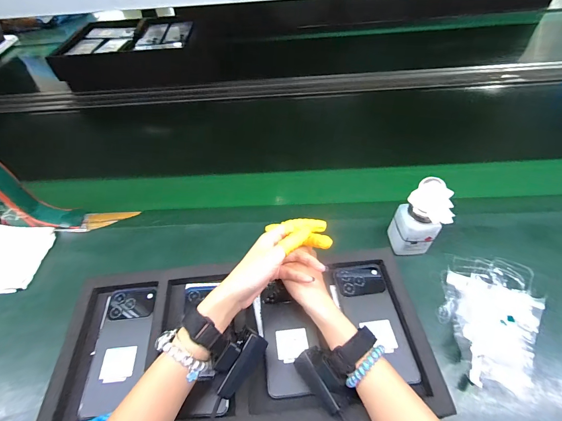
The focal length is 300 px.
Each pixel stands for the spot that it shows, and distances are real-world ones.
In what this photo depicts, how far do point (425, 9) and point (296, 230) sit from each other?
1615 millimetres

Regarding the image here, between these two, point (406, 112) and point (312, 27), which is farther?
point (312, 27)

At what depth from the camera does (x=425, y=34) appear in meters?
1.50

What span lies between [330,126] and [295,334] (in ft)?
3.02

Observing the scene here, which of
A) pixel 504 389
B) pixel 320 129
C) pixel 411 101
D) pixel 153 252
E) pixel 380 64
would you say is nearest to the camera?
pixel 504 389

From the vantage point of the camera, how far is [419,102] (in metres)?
1.06

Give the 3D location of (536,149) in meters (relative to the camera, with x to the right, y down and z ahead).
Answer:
(0.732, -0.178, 0.884)

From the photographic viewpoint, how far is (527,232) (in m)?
0.59

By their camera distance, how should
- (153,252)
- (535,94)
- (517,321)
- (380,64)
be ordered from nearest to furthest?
(517,321)
(153,252)
(535,94)
(380,64)

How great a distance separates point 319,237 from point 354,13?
1523 millimetres

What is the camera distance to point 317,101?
3.682ft

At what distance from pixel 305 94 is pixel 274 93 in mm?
121

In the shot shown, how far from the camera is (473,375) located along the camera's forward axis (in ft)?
1.31

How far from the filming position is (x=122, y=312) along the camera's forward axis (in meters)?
0.44

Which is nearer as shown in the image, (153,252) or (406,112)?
(153,252)

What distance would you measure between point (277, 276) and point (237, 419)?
0.540ft

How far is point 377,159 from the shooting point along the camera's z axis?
1.20m

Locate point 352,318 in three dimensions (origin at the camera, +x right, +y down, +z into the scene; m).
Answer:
(0.101, 0.154, 0.439)

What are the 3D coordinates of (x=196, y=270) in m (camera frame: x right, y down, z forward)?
(-0.140, 0.097, 0.486)

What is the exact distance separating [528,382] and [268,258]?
0.36 metres

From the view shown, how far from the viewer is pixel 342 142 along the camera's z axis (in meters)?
1.20

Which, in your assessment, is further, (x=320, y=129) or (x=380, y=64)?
(x=380, y=64)

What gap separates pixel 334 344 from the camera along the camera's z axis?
35.9cm
